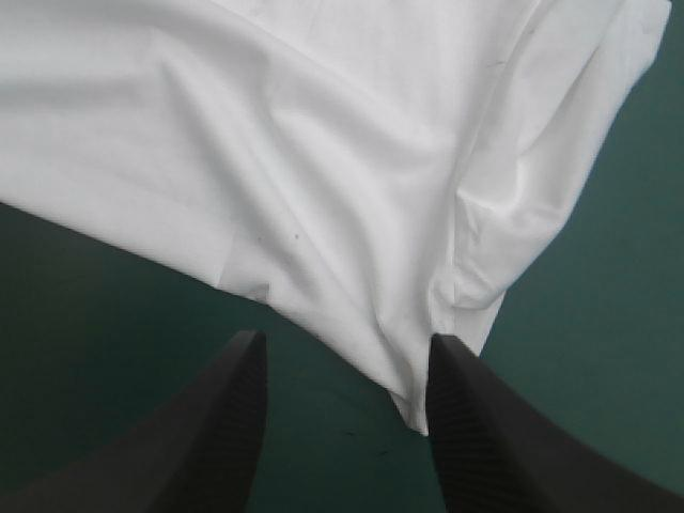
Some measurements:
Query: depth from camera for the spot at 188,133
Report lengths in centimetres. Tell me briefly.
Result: Around 30.1 cm.
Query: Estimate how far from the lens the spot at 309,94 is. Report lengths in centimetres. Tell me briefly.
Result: The spot at 309,94 sits about 29.6 cm away.
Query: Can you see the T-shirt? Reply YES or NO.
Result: YES
